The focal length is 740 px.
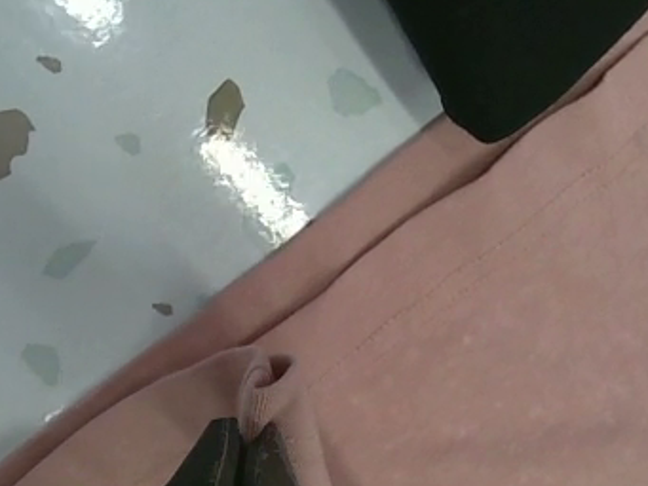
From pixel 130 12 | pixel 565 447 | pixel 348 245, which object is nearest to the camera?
pixel 130 12

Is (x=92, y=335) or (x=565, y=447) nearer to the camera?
(x=92, y=335)

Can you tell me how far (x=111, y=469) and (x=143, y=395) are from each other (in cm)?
2.1

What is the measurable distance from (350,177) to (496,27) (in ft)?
0.162

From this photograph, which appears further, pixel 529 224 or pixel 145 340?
pixel 529 224

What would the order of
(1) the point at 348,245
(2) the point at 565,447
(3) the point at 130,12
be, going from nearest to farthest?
(3) the point at 130,12
(1) the point at 348,245
(2) the point at 565,447

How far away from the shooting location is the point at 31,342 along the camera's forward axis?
0.557 ft

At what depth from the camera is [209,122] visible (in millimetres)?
173

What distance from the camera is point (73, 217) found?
0.550ft

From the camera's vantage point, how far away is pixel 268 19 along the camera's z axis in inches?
6.79

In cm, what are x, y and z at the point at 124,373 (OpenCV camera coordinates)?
(-4.9, 3.2, 17.7)

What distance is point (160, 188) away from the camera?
172 mm

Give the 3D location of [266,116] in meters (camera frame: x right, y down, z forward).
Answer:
(-0.014, -0.029, 0.176)

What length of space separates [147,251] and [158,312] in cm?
1.5

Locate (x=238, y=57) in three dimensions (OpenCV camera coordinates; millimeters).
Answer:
(-20, -42, 172)

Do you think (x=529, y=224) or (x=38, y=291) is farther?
(x=529, y=224)

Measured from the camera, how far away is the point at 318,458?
18.4cm

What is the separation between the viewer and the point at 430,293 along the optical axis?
19.5cm

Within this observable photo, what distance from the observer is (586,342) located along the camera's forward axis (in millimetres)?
214

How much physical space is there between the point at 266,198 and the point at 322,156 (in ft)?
0.055

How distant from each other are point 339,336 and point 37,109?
0.295 ft

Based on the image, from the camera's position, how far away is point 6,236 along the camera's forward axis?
0.164 metres

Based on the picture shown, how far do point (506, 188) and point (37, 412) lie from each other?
130 millimetres
